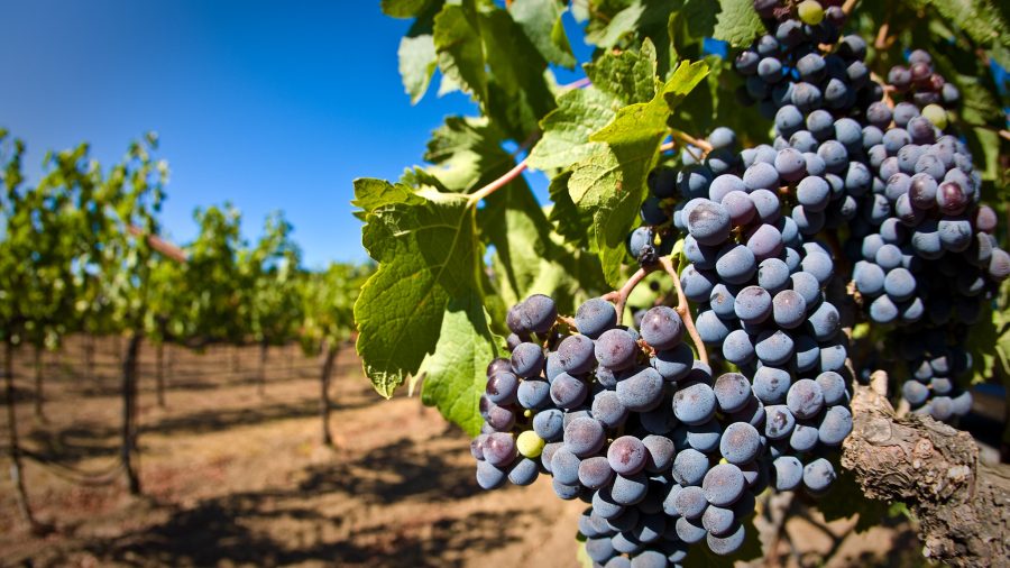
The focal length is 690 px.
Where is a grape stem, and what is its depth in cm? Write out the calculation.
Location: (685, 310)
Endpoints: (664, 257), (706, 364)
Apparent size = √((706 - 664)² + (364 - 257)²) = 115 px
Physical size ≈ 4.2 cm
Depth = focal length × physical size / apparent size = 690 × 4.2 / 115 = 25.2 cm
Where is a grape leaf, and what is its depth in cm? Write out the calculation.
Location: (626, 167)
Endpoints: (604, 275), (682, 64)
Apparent size = √((682 - 604)² + (275 - 64)²) = 225 px
Physical size ≈ 8.6 cm
Depth = focal length × physical size / apparent size = 690 × 8.6 / 225 = 26.4 cm
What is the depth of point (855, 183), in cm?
27.3
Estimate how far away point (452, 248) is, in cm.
32.3
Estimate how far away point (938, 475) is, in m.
0.213
